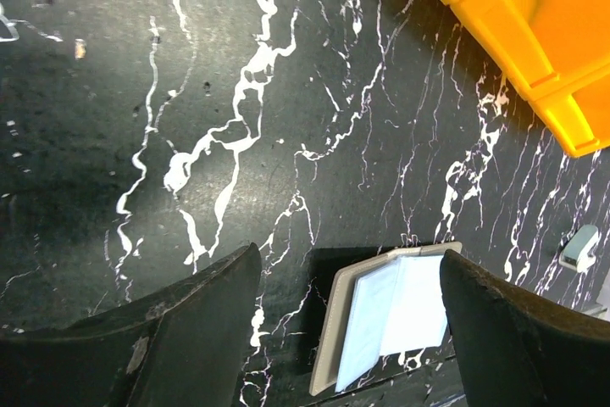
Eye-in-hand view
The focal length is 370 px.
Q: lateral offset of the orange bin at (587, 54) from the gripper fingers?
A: Right: 17.3 cm.
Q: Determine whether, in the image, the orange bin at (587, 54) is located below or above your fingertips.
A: Above.
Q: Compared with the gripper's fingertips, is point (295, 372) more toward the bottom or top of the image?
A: Bottom.
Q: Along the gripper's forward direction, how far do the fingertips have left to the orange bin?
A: 17.2 cm.
